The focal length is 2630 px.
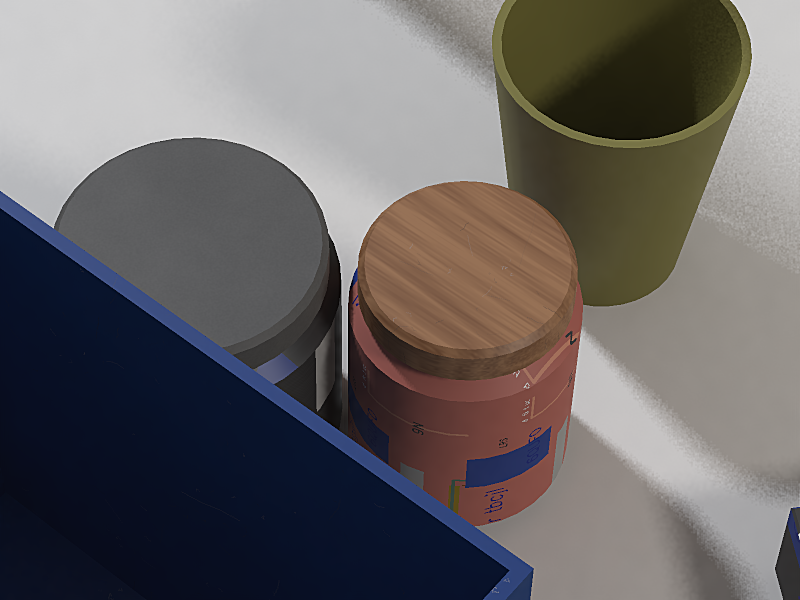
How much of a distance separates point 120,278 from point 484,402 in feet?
0.45

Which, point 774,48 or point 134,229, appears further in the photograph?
point 774,48

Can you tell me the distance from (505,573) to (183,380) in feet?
0.35

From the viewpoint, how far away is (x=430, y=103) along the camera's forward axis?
0.93 meters

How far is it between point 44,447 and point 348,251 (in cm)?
15.3

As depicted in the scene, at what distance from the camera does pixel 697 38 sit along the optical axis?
84.6 centimetres

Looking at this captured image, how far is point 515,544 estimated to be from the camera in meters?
0.83

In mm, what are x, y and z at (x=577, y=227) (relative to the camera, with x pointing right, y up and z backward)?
(57, 23, -839)

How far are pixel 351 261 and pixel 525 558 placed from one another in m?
0.13

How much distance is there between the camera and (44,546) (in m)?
0.82

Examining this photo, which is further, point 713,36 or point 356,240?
point 356,240

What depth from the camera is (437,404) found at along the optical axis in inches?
30.27

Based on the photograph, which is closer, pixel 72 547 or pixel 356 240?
pixel 72 547

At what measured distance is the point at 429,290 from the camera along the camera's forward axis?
2.506 feet

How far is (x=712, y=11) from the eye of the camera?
834 mm

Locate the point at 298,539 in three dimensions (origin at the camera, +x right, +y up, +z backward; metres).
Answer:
(-0.027, -0.064, -0.701)

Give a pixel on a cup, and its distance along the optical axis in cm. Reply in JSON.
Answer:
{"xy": [618, 96], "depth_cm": 88.1}

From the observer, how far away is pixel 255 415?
66.7 cm
